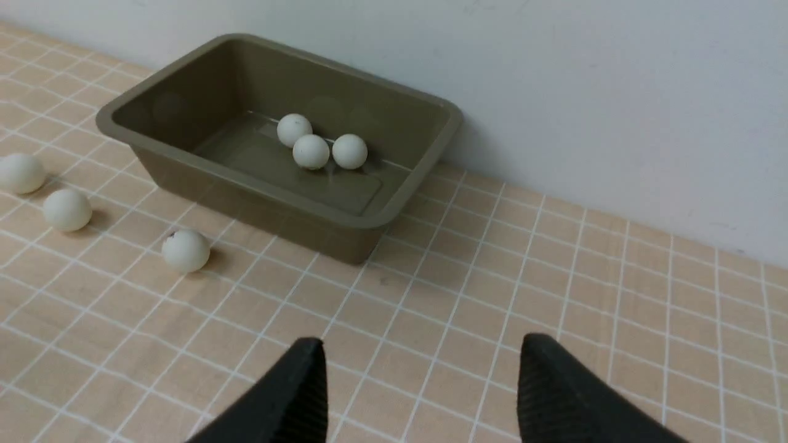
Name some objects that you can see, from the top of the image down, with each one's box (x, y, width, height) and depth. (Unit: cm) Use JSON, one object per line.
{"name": "dark olive plastic bin", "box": [97, 34, 365, 229], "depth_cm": 64.3}
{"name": "white ball", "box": [277, 114, 36, 34], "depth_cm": 64.1}
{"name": "white ball", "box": [332, 134, 36, 36], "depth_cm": 62.3}
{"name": "white ball", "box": [292, 134, 39, 36], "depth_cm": 60.7}
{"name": "white ball", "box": [0, 153, 46, 41], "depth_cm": 56.2}
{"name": "white ball", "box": [42, 189, 50, 43], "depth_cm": 52.6}
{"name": "white ball", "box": [161, 229, 49, 44], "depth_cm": 50.0}

